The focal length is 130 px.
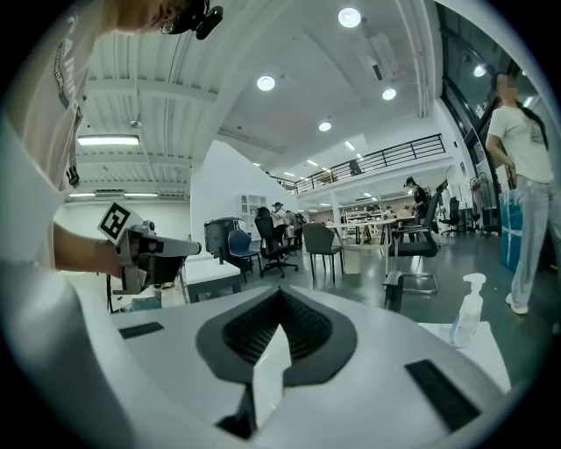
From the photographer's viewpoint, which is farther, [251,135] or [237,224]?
[251,135]

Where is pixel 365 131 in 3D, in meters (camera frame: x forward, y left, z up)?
(5.090, -4.162, 4.383)

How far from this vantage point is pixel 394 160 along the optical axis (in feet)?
12.544

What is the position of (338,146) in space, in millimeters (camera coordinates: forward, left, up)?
(6803, -3393, 4374)

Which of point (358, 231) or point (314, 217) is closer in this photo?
point (358, 231)

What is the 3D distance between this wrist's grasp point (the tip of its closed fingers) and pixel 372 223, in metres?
1.663

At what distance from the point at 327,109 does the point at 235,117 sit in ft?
13.400

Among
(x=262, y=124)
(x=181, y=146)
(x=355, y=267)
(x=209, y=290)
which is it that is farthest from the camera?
(x=262, y=124)

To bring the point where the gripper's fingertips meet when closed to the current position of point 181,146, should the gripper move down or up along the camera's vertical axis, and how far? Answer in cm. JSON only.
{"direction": "up", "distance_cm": 160.3}

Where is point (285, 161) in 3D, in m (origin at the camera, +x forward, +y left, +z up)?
(8.898, -0.320, 4.229)

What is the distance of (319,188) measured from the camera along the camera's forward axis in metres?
6.514

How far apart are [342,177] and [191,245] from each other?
7359mm

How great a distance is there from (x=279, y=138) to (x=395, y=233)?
751.4cm

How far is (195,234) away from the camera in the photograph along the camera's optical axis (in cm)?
232.8

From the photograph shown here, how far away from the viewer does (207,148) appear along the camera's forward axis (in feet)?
6.865

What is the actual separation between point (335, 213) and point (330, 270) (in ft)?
14.416

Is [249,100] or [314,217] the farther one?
[314,217]

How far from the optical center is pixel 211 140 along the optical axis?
1904 mm

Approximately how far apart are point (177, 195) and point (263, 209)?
4245mm

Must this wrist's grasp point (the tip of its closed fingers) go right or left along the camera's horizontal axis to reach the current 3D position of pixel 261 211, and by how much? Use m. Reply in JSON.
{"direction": "left", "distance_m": 0.305}

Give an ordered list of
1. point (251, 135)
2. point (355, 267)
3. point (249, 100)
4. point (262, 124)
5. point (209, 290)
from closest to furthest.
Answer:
point (209, 290)
point (355, 267)
point (249, 100)
point (262, 124)
point (251, 135)

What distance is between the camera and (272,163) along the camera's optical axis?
895.2cm

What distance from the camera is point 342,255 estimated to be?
1800 mm

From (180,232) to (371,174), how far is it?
7738 mm

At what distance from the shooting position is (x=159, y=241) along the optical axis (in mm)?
168

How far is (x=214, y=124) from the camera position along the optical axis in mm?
1541

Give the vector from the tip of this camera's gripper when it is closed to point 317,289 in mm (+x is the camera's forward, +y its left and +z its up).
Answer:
(1370, -456, -778)
